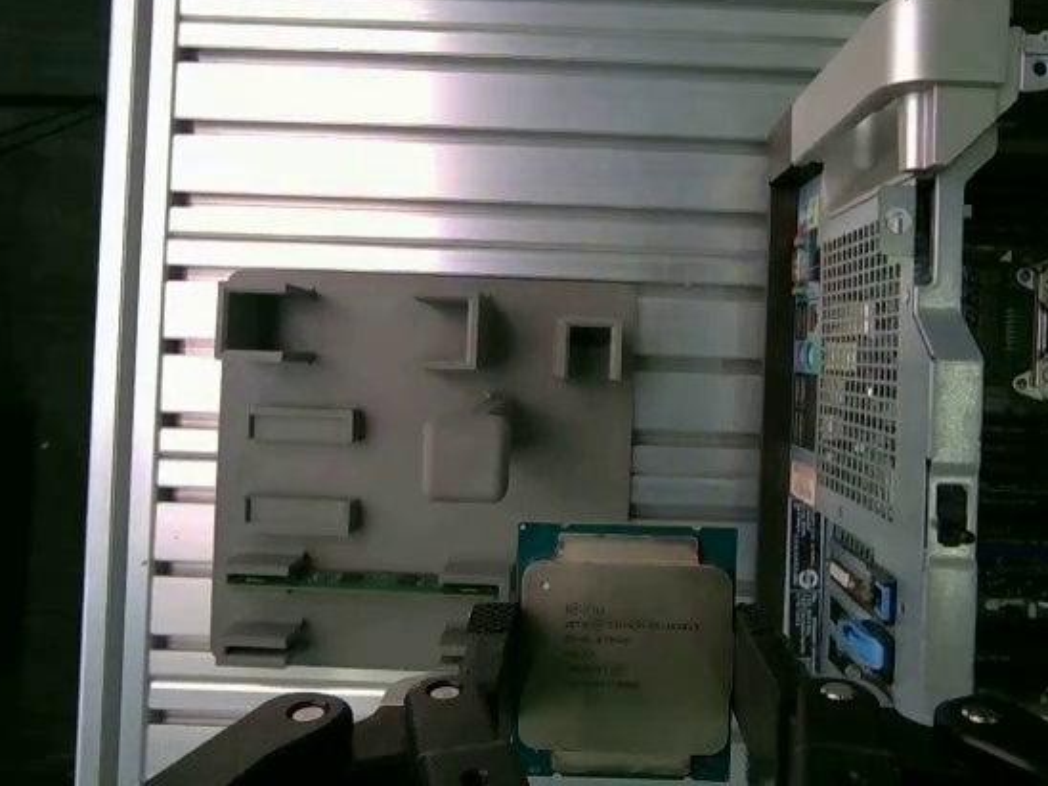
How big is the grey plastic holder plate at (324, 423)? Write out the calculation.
Actual size ≈ 21.6 cm
Edge pixels: (218, 465), (627, 478)
Apparent size = √((627 − 218)² + (478 − 465)²) = 409 px
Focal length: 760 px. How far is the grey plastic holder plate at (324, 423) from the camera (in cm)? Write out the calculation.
Distance from the camera = focal length × actual size / apparent size = 760 × 21.6 / 409 = 40.1 cm
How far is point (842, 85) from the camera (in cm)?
28.8
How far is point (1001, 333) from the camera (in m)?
0.389
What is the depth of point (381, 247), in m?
0.410
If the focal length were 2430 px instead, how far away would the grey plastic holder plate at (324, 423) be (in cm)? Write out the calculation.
Distance from the camera = focal length × actual size / apparent size = 2430 × 21.6 / 409 = 128.3 cm
